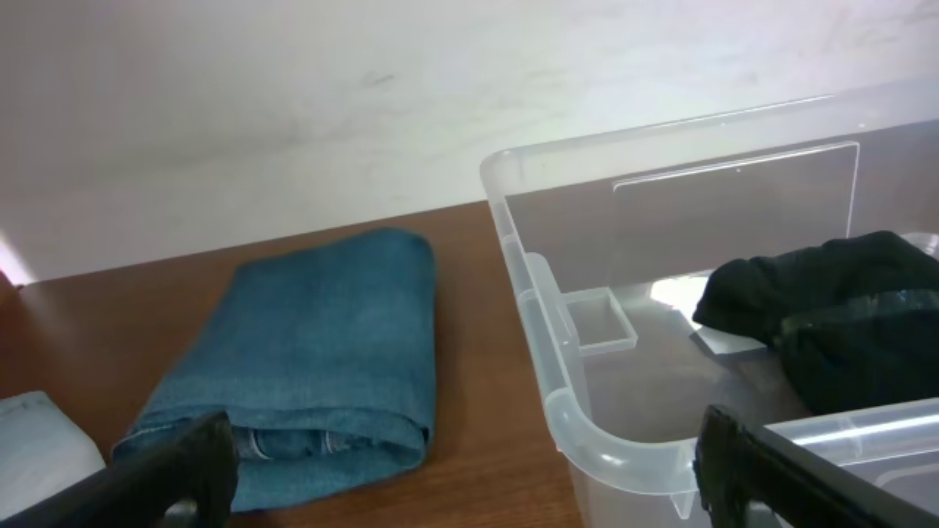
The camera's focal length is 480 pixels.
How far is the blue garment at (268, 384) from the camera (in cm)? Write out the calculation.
Actual span ≈ 19.3 cm
Edges: (138, 418), (433, 342)
Apparent span = √((433 - 138)² + (418 - 342)²) = 305 px
Distance = focal length · actual span / apparent span = 480 · 19.3 / 305 = 30.4 cm
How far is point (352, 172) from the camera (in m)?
0.601
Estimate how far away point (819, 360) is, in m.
0.259
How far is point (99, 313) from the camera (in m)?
0.533
